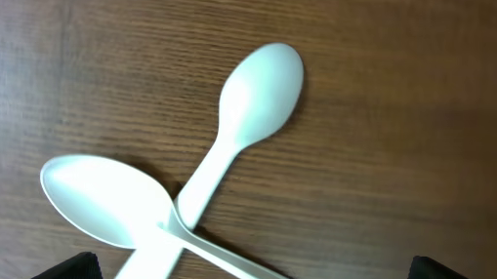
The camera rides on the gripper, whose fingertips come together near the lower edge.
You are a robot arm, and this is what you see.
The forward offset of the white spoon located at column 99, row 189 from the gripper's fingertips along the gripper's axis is 5 centimetres.
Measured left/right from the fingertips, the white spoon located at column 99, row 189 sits 7 centimetres left.
